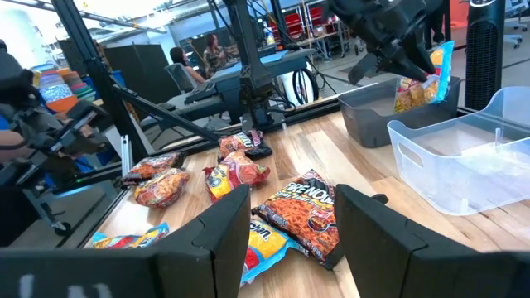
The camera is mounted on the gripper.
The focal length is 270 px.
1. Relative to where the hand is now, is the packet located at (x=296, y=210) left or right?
right
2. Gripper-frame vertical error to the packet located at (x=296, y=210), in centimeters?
down by 12.5 centimeters
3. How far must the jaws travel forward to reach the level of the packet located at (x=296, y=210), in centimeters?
17.9 centimeters
